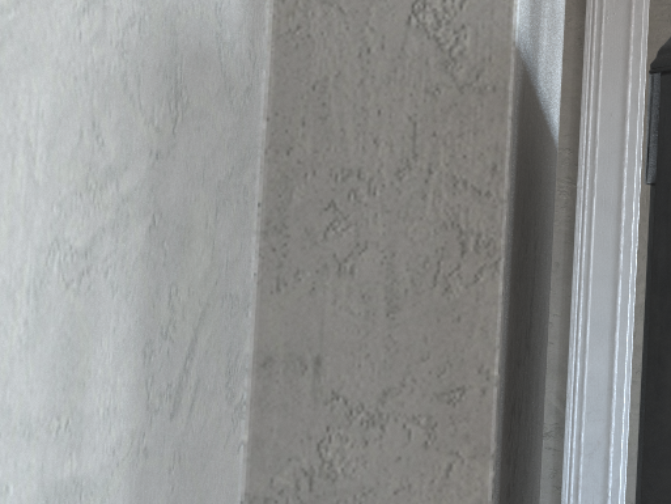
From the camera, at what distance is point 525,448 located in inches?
43.0

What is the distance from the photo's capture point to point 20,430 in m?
0.59

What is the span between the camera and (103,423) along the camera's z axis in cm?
68

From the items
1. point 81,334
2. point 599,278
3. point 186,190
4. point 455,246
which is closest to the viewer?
point 81,334

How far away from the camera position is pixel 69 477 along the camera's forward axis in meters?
0.65

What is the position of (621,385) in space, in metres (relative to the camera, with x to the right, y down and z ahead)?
(0.95, 0.44, 3.75)

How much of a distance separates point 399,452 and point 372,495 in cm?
4

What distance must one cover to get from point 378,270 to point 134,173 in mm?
246

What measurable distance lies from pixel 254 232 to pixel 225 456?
6.9 inches

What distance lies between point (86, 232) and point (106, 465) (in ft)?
0.45

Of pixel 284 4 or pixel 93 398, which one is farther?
pixel 284 4

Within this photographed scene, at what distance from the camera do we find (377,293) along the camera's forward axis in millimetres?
895

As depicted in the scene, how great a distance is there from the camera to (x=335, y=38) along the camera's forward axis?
92cm

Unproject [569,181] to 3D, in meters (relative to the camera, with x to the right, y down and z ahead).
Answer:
(0.79, -0.24, 3.88)

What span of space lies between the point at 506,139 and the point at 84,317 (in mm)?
369

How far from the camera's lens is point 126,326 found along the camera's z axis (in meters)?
0.71

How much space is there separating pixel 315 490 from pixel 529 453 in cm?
32

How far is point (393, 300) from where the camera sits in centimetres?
89

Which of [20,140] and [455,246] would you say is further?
[455,246]

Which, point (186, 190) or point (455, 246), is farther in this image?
point (455, 246)

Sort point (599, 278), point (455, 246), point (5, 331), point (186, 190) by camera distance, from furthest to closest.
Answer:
point (599, 278), point (455, 246), point (186, 190), point (5, 331)

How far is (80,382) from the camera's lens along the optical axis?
0.65 metres

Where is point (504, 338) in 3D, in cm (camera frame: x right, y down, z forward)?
(13, 7, 88)
